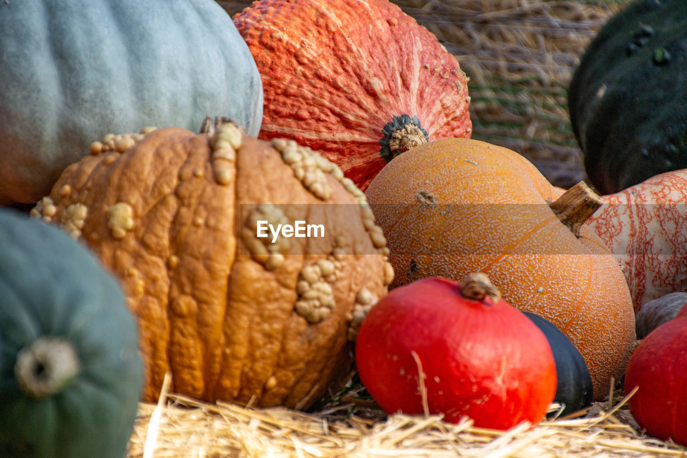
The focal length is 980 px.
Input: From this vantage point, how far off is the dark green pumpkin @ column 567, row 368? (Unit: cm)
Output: The depth is 85.3 cm.
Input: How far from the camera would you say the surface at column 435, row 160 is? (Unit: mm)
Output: 1008 mm, roughly.
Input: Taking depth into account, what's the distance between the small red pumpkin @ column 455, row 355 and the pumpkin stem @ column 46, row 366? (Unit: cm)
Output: Estimated: 31.1 cm.
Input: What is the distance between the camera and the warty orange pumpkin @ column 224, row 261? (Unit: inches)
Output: Estimated at 30.7 in.
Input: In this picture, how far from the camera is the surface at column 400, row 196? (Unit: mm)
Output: Somewhere near 983 mm.
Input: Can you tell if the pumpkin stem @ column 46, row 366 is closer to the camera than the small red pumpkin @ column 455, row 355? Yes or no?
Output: Yes.
